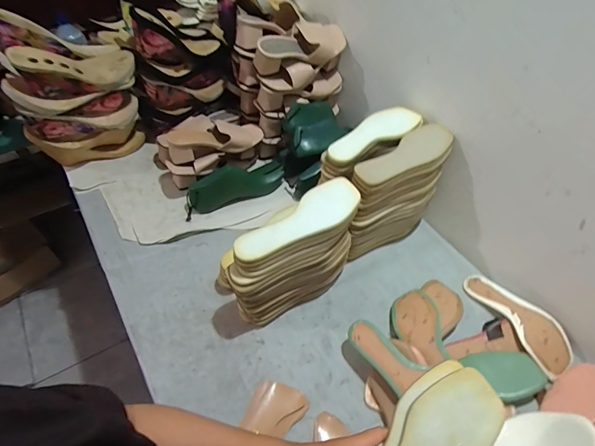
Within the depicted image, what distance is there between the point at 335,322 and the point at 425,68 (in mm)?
553

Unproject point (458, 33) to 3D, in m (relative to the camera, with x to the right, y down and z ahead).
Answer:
(0.291, -0.343, 0.668)

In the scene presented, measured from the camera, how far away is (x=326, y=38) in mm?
869

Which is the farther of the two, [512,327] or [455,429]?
[512,327]

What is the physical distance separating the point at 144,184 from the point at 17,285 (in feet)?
2.815

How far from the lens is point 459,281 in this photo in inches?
31.61

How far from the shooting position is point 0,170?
1459mm

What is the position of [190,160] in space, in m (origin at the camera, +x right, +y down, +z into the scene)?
(-0.251, -0.148, 0.869)

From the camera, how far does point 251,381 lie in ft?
2.073

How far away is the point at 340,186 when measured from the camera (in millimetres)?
651

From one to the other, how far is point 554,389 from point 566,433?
117 millimetres

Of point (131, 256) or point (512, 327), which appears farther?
point (131, 256)

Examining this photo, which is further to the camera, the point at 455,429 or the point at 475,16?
the point at 475,16

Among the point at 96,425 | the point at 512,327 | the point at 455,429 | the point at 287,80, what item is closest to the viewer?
the point at 96,425

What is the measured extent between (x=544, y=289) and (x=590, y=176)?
0.239m

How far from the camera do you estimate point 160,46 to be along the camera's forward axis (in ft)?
2.761

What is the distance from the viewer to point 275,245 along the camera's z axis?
578 millimetres

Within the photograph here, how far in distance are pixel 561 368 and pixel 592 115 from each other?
0.440 m

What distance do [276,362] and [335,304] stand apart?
17.0 cm

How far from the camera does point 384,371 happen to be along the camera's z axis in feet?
1.966

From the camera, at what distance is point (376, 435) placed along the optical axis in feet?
1.437

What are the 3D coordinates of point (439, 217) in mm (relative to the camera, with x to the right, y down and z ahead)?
(335, -13, 867)

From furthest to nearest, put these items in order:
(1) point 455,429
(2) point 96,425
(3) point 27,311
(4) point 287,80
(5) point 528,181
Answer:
(3) point 27,311, (4) point 287,80, (5) point 528,181, (1) point 455,429, (2) point 96,425
